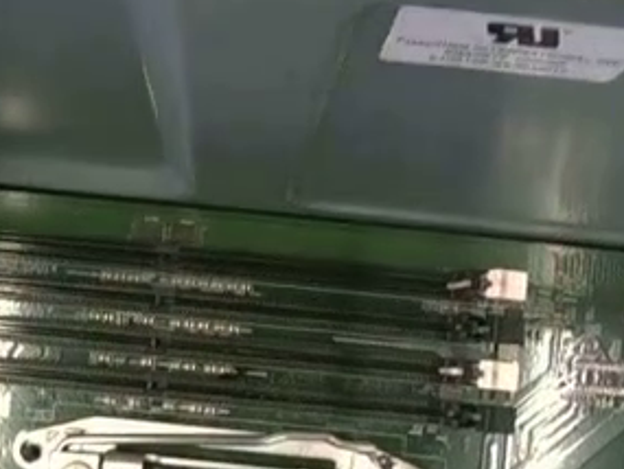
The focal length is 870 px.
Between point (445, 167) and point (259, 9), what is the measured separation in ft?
0.241

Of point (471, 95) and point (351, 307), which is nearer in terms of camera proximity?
point (471, 95)

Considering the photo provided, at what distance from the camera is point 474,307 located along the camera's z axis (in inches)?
8.23

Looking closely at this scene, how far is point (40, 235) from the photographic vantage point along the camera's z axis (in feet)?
0.679

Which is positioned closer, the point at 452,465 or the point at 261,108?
the point at 261,108

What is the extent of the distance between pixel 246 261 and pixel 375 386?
43 millimetres

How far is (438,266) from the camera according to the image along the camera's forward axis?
21.5cm

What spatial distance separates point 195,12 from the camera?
106 millimetres

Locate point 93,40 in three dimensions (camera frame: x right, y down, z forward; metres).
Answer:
(-0.030, -0.026, 0.120)

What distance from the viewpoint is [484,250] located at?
217 millimetres

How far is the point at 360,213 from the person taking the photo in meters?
0.212

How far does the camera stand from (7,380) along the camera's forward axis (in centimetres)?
20.1

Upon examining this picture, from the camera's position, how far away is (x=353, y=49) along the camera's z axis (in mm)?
114

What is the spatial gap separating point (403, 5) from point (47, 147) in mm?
111

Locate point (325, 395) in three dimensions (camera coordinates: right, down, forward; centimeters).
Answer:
(0.3, 3.9, 20.8)

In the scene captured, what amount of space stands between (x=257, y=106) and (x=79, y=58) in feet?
0.094

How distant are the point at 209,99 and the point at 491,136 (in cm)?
4.5

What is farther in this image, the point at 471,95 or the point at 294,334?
the point at 294,334

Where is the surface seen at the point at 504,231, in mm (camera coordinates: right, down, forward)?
(44, 0, 208)

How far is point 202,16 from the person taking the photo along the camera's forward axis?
0.108 metres

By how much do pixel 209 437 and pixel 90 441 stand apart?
1.11 inches
